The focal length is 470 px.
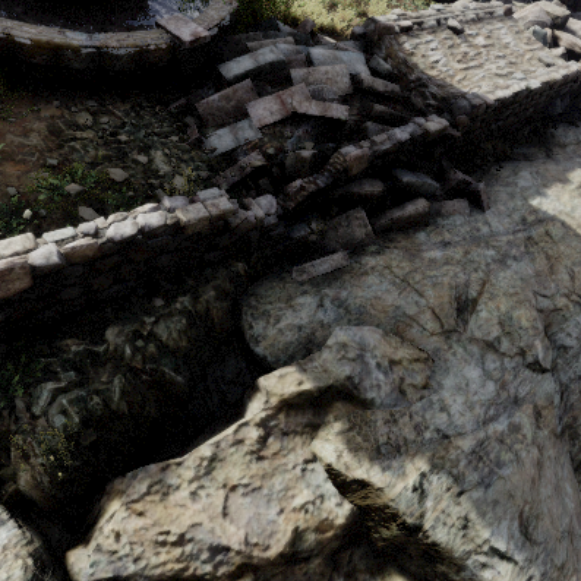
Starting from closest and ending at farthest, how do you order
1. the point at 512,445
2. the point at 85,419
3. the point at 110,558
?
the point at 110,558 < the point at 85,419 < the point at 512,445

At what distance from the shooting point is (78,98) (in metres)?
5.31

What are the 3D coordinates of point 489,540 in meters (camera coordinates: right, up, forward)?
(1.63, -2.05, 3.51)

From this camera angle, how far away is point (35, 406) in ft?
11.1

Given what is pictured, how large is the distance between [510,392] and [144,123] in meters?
4.71

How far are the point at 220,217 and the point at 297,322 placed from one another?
118 cm

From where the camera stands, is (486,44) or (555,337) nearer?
(555,337)

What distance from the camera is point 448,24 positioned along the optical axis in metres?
7.13

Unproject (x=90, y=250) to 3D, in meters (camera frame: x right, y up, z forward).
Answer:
(-1.31, 0.24, 3.31)

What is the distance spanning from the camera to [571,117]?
8.08 meters

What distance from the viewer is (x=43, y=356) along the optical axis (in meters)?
3.54

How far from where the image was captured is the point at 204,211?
12.2ft

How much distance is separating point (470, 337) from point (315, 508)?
2.31 meters

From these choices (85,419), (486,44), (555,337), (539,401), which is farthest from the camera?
(486,44)

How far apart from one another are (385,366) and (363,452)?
2.54 ft

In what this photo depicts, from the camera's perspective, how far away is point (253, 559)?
3317mm

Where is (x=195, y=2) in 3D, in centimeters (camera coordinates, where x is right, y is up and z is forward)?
(-115, 360, 645)

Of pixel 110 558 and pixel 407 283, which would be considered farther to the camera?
pixel 407 283

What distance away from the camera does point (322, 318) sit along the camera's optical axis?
4409 mm

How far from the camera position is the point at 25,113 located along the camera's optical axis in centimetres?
497

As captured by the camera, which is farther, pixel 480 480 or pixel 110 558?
pixel 480 480

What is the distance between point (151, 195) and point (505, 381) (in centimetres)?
384

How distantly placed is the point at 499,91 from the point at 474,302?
3193 millimetres
